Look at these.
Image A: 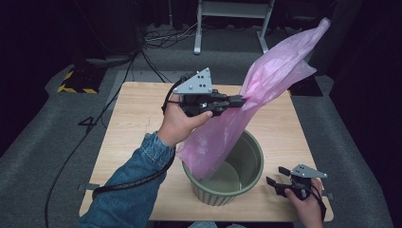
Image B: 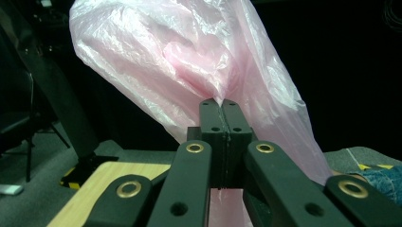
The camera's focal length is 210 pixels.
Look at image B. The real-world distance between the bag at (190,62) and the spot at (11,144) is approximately 250.7 cm.
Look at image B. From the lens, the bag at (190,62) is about 12.9 cm away.
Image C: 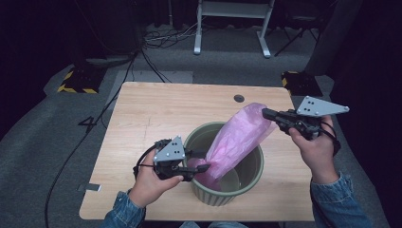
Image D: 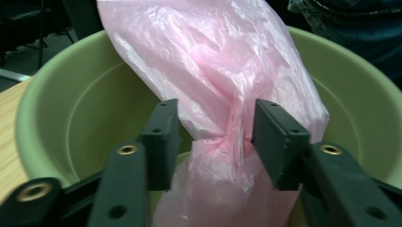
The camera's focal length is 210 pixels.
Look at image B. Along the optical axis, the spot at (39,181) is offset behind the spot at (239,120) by 144.1 cm.
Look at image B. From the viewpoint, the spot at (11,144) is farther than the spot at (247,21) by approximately 175.4 cm.
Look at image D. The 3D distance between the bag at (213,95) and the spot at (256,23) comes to 7.8 cm.
